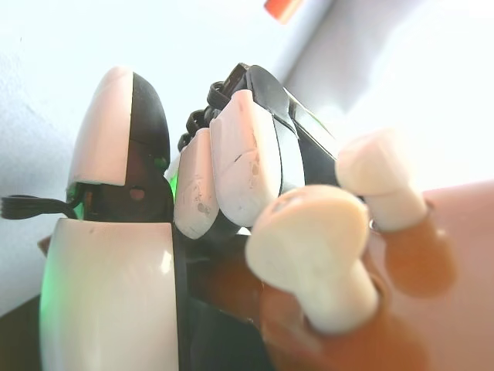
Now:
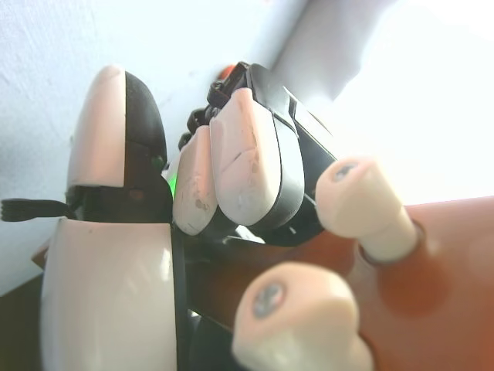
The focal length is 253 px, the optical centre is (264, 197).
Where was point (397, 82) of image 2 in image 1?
[410, 98]
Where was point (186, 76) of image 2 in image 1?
[203, 96]
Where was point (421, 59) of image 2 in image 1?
[434, 76]
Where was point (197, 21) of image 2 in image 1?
[216, 45]
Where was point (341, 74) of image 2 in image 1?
[353, 90]
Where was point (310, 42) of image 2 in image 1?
[322, 59]
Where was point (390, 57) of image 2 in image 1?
[402, 74]
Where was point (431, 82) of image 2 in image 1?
[443, 98]
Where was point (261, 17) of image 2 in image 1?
[275, 38]
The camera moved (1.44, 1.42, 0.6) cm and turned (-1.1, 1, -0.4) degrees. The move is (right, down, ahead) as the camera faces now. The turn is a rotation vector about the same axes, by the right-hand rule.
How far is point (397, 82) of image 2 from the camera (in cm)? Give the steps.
Match in image 1: (410, 98)
Lens distortion: small
Corrected for the turn = (410, 98) rotated by (1.1, -1, 0.4) degrees = (406, 94)
Parallax in y = 94 − 82 = 12 px
Pixels from centre = 94 − 197 = -103 px
Depth = (focal length × move down − pixels from centre × move ahead) ÷ parallax = (253 × 1.42 − (-103) × 0.6) ÷ 12 = (359.26 − (-61.8)) ÷ 12 = 421.06 ÷ 12 = 35.1 cm
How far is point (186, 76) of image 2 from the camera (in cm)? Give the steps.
Match in image 1: (203, 96)
Lens distortion: small
Corrected for the turn = (203, 96) rotated by (1.1, -1, 0.4) degrees = (199, 89)
Parallax in x = 199 − 186 = 13 px
Pixels from centre = 199 − 264 = -65 px
Depth = (focal length × move right − pixels from centre × move ahead) ÷ parallax = (253 × 1.44 − (-65) × 0.6) ÷ 13 = (364.32 − (-39)) ÷ 13 = 403.32 ÷ 13 = 31.0 cm
